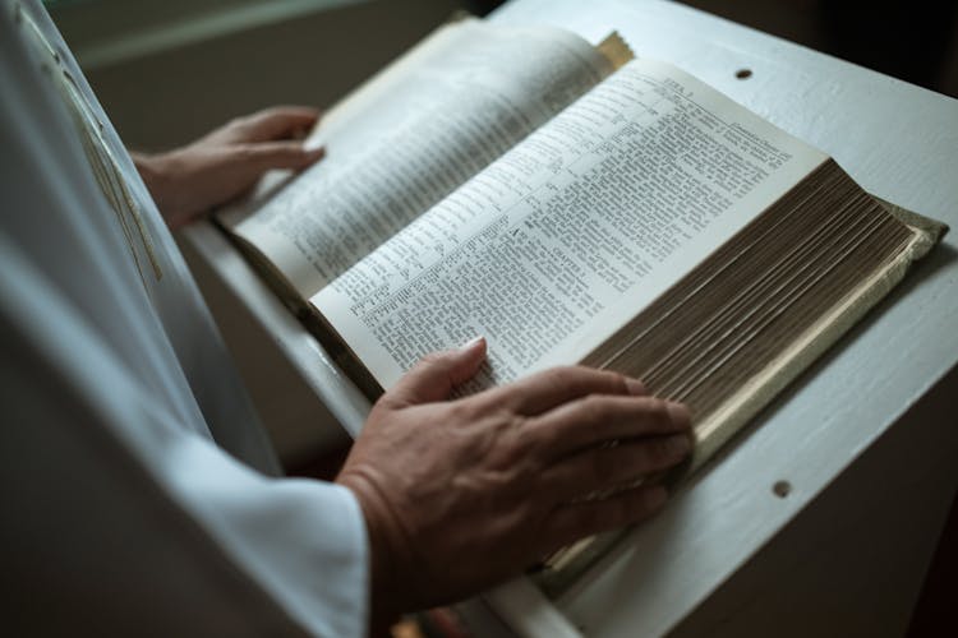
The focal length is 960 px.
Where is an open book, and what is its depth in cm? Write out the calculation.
Position in the image: (572, 223)
Endpoints: (225, 213), (920, 254)
Size in pixels = √((920 − 225)² + (254 − 213)²) = 696 px
True size ≈ 38.0 cm
Depth = focal length × true size ÷ size in pixels = 960 × 38.0 ÷ 696 = 52.4 cm
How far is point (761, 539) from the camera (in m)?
0.439
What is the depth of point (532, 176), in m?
0.551
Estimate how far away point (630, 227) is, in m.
0.509
